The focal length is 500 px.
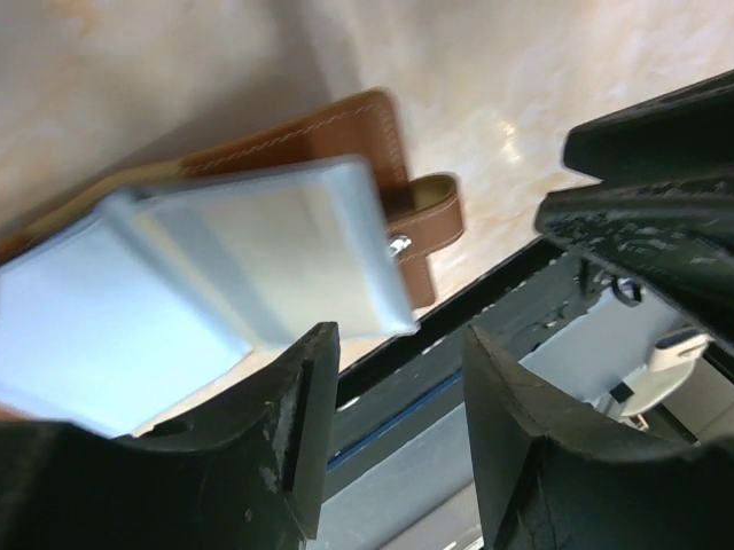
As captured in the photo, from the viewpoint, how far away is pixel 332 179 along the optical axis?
124mm

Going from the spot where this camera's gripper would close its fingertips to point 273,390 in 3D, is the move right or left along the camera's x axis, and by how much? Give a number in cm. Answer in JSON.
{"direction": "left", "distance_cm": 2.6}

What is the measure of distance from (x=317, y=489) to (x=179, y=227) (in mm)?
79

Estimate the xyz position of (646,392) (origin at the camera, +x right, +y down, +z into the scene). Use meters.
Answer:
(0.457, 0.192, 0.780)

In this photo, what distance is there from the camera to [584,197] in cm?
10.4

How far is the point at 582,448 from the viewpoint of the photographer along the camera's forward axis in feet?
0.196

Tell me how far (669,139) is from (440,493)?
1.830 feet

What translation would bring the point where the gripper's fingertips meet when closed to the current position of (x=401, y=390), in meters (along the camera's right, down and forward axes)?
(0.015, 0.058, 0.183)

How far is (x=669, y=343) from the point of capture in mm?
669

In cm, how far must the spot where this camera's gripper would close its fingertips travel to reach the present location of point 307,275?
3.4

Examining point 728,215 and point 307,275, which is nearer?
point 728,215

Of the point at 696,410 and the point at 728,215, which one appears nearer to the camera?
the point at 728,215

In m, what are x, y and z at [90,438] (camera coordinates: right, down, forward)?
(-0.020, 0.012, 0.038)

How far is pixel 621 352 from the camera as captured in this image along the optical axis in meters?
0.606

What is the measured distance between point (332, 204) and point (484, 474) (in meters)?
0.074

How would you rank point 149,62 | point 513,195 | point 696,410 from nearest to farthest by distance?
point 149,62 → point 513,195 → point 696,410

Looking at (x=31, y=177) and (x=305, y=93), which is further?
(x=305, y=93)

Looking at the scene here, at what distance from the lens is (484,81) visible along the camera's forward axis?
180mm

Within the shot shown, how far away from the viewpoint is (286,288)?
161mm

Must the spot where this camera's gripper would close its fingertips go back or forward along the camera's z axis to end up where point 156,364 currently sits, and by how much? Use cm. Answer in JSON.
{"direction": "forward", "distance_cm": 3.5}

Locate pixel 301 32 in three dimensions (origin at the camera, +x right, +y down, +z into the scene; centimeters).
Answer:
(-1.8, -6.5, 13.4)

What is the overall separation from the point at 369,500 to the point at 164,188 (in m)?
0.395

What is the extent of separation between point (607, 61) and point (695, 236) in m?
0.154

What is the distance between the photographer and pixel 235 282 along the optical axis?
0.160 metres

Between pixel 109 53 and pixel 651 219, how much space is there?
0.122m

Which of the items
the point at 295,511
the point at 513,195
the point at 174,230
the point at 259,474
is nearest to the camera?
the point at 259,474

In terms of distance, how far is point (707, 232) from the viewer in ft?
0.280
